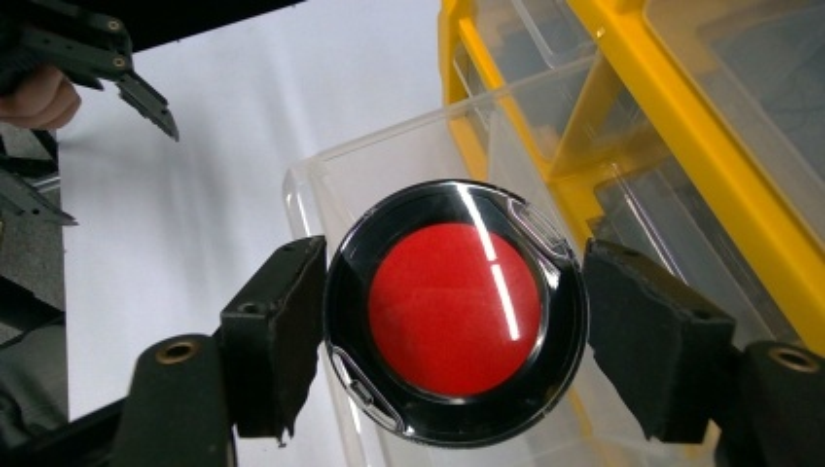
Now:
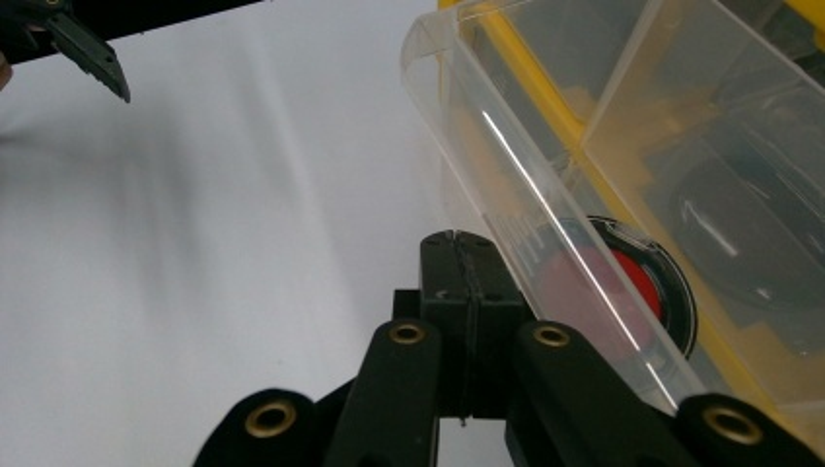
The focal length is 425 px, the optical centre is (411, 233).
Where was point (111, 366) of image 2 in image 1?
hidden
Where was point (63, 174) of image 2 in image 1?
[119, 177]
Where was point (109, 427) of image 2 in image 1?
hidden
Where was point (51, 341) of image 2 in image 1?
[118, 320]
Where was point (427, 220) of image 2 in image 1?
hidden
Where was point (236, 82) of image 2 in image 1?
[263, 92]
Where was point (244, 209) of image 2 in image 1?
[270, 210]
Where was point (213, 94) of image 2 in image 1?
[242, 103]
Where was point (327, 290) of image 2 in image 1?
hidden
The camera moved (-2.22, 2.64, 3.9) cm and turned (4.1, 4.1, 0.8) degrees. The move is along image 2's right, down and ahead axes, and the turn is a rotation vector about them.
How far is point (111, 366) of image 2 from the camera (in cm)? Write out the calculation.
In image 1: hidden, so can't triangulate
Depth: about 26.2 cm
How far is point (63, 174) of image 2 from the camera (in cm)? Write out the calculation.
In image 1: (119, 177)
Lens distortion: small
Corrected for the turn = (119, 177) rotated by (-4.1, -4.1, -0.8) degrees = (73, 210)
Parallax in y = 210 - 174 = 36 px
Pixels from centre = 210 - 233 = -23 px
Depth = (focal length * move down - pixels from centre * move ahead) / parallax = (425 * 2.64 - (-23) * 3.9) / 36 = (1122 - (-89.7)) / 36 = 1211.7 / 36 = 33.7 cm
